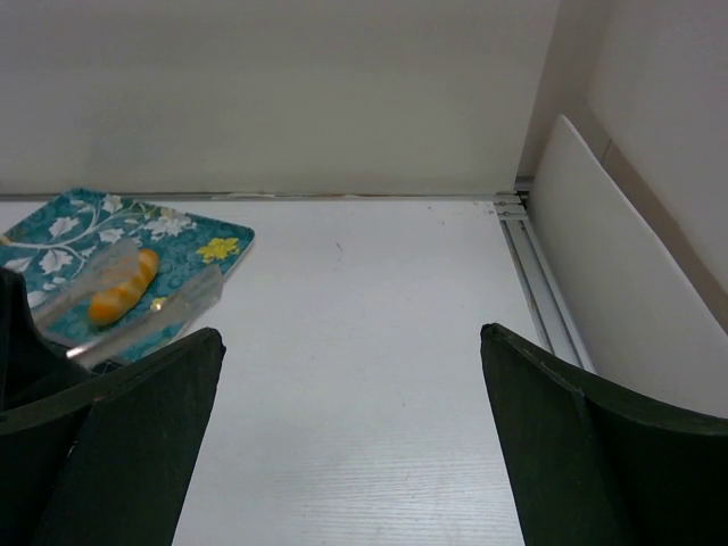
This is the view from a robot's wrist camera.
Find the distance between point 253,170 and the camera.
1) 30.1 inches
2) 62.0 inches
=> 1)
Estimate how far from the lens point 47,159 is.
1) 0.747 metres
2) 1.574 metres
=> 1)
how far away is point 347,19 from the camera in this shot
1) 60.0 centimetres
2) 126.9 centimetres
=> 1)
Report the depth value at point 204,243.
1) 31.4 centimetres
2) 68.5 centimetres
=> 2)
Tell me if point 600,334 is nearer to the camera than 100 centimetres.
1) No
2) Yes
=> 2)
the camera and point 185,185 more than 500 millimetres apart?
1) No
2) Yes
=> 2)
